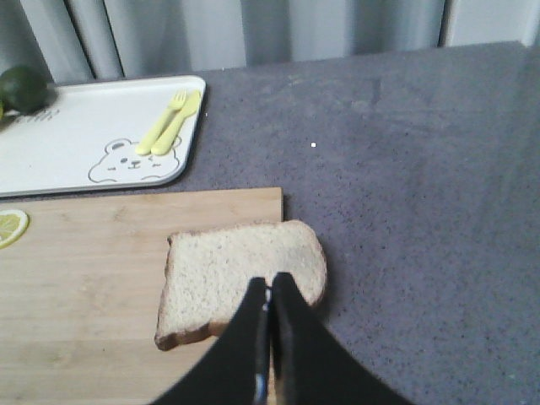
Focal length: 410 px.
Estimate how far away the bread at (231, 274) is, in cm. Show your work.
True size ≈ 13.8 cm
Opposite edges: (161, 294), (321, 249)
Size in pixels = √((321 − 161)² + (294 − 249)²) = 166 px
Depth = focal length × true size ÷ size in pixels = 410 × 13.8 ÷ 166 = 34.1 cm
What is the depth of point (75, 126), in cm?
61.4
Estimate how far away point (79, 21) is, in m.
0.675
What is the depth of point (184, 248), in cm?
37.5
